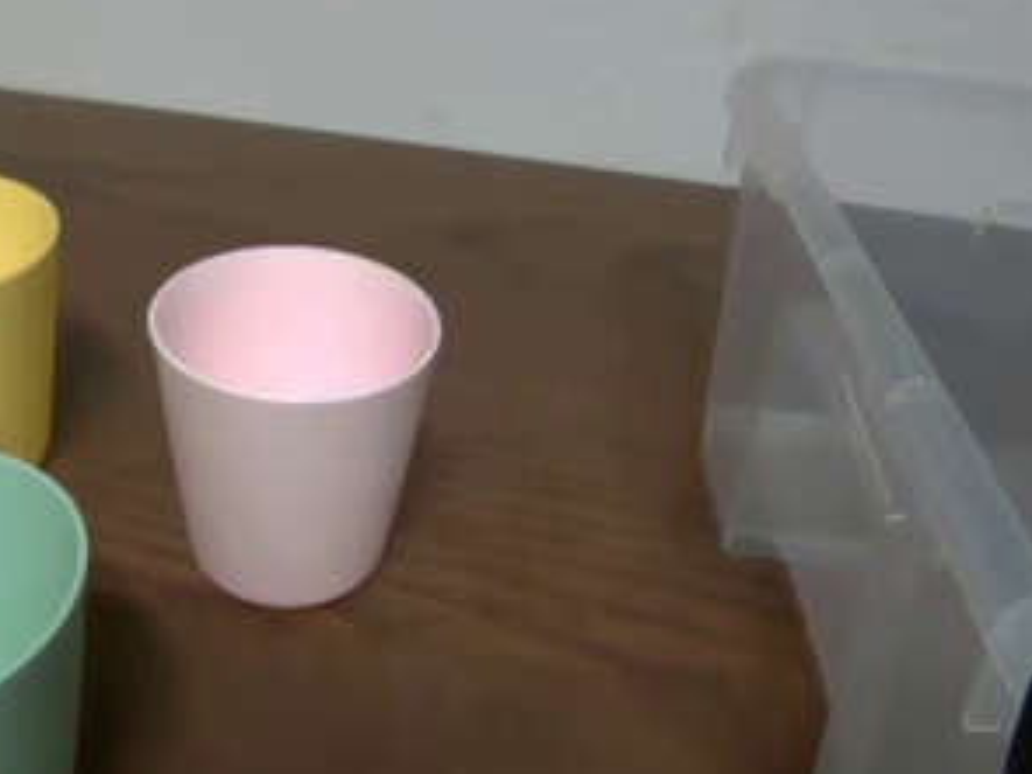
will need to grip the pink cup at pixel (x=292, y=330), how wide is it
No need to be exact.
About 6 cm.
